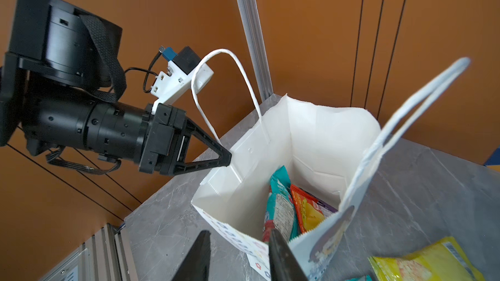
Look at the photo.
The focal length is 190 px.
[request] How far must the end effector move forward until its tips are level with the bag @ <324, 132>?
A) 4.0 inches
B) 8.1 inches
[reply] B
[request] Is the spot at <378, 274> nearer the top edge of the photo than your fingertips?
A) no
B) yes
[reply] A
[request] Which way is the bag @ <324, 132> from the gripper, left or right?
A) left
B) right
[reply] B
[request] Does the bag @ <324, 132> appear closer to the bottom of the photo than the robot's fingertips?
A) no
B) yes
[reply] A
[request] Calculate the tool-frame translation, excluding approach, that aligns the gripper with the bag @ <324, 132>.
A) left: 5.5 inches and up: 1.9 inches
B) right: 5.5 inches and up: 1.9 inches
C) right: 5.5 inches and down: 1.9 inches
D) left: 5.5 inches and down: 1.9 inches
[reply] C
